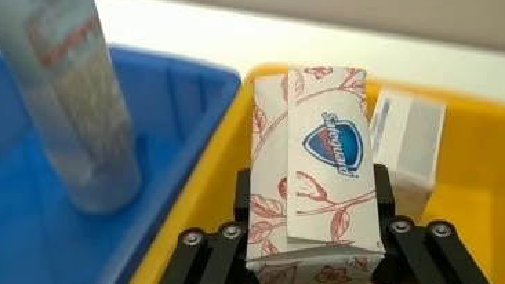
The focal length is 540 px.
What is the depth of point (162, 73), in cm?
36.0
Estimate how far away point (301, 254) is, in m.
0.142
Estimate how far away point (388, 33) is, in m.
0.521
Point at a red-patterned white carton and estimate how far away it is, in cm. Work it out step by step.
Pixel: (313, 229)
Opposite edges: (252, 184), (373, 178)
Apparent size = sqrt((373 - 252)^2 + (184 - 178)^2) = 121 px
Actual size: about 3.4 cm
Depth = focal length * actual size / apparent size = 540 * 3.4 / 121 = 15.2 cm
